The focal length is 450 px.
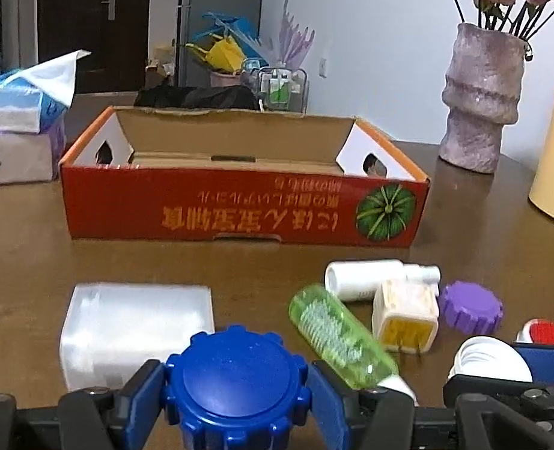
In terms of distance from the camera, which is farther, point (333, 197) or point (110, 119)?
point (110, 119)

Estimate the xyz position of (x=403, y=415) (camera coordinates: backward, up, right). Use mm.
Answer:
(-93, -43, 30)

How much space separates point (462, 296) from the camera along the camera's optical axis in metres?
0.33

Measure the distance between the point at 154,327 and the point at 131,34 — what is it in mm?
4695

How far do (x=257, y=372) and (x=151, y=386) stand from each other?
36mm

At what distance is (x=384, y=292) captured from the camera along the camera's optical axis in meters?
0.30

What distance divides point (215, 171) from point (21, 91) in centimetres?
26.6

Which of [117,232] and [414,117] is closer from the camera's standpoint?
[117,232]

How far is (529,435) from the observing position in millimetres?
75

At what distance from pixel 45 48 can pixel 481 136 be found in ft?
15.03

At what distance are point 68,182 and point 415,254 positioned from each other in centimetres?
32.3

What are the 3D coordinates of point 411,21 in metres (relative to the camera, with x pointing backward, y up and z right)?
(-1.297, 0.653, 0.438)

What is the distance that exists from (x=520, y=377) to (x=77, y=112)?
4071 mm

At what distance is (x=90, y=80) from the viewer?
14.074 feet

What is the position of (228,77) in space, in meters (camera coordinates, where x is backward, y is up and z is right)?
(-2.541, 0.869, -0.275)

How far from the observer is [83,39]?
406.7 centimetres

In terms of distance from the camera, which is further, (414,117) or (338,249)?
(414,117)

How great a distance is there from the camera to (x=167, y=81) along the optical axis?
3793 mm

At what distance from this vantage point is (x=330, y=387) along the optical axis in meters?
0.12

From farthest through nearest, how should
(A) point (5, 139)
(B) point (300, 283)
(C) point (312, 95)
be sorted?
(C) point (312, 95)
(A) point (5, 139)
(B) point (300, 283)

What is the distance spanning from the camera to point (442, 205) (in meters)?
0.54

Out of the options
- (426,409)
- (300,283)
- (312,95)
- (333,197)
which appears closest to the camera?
(426,409)

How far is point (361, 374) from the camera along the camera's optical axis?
237 mm
